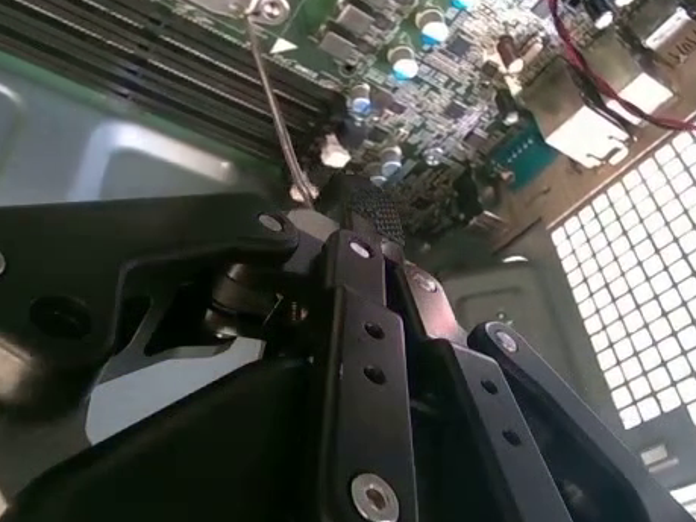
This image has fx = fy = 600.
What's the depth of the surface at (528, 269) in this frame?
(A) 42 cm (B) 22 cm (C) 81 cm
B
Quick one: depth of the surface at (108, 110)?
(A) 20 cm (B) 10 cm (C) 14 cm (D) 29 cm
A
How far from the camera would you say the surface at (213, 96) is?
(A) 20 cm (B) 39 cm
A
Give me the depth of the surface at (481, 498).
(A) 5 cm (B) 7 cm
B
